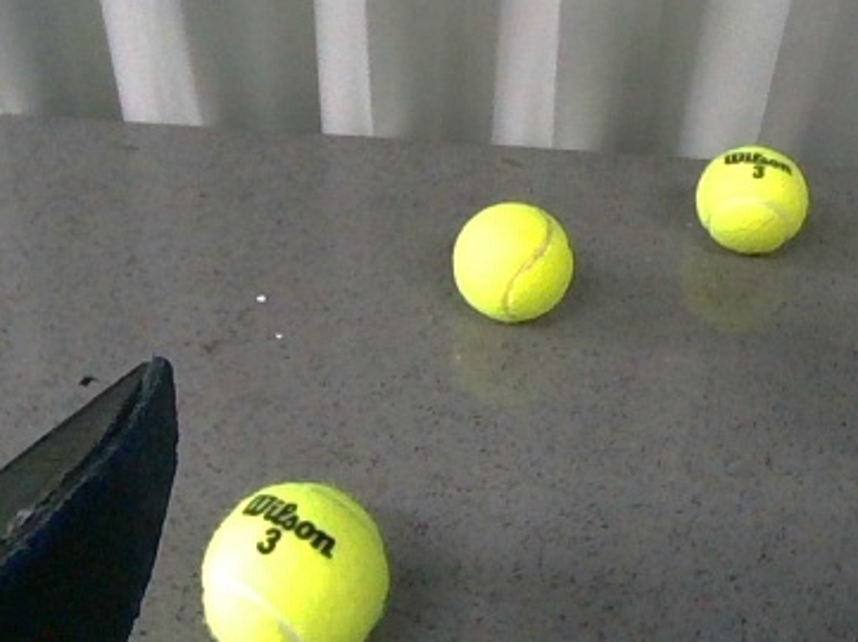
- If I crop the image to keep only what lies left of the gripper, will the yellow ball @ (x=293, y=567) still be in the crop?
(A) yes
(B) no
- A
- Relative to the yellow ball, which way, left or right in the camera view, is the gripper's sideways misalignment?
(A) left
(B) right
- B
